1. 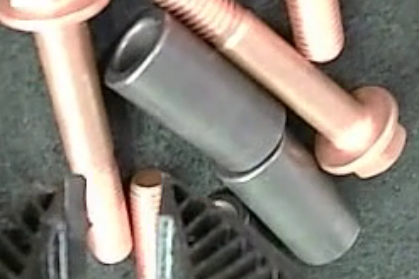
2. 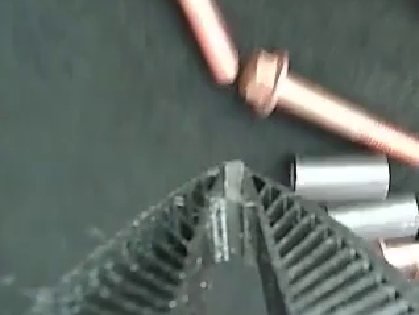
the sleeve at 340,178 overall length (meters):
0.034
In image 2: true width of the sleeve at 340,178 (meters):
0.016
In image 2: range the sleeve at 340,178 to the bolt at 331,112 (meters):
0.024
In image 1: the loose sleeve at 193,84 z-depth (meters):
0.162
